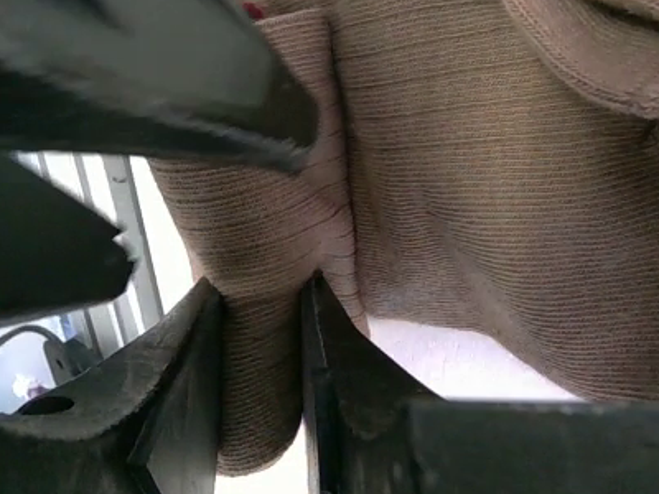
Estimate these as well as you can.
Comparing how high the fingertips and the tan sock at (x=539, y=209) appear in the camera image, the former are lower.
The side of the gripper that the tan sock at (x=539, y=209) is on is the right.
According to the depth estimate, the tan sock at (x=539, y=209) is 0.11 meters from the camera.
